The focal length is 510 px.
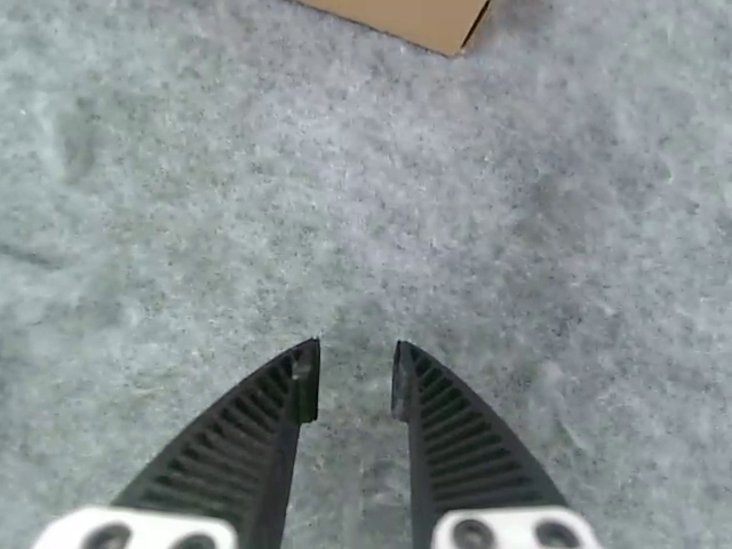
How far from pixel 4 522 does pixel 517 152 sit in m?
0.17

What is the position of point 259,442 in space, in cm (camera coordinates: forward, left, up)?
(9.6, 2.2, -3.1)

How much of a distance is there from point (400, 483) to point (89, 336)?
0.09 m

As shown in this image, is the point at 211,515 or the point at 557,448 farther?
the point at 557,448

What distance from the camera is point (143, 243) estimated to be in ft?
0.46

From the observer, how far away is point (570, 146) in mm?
161

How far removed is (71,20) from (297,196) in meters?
0.08

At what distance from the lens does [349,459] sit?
139 millimetres

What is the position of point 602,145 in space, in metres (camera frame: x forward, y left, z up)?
(0.162, -0.071, 0.041)

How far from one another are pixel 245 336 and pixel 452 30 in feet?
0.35

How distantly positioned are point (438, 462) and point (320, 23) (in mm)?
130

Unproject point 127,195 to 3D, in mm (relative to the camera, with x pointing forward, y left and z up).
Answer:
(142, 68, 22)

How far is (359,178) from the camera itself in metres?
0.15

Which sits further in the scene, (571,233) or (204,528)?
(571,233)

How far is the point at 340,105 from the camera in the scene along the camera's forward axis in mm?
154

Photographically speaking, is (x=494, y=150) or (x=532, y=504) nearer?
(x=532, y=504)

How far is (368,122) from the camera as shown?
154 mm

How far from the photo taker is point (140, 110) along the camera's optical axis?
0.15 m

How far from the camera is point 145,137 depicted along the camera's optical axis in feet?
0.47

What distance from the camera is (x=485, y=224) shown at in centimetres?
15.4

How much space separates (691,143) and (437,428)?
0.13 meters
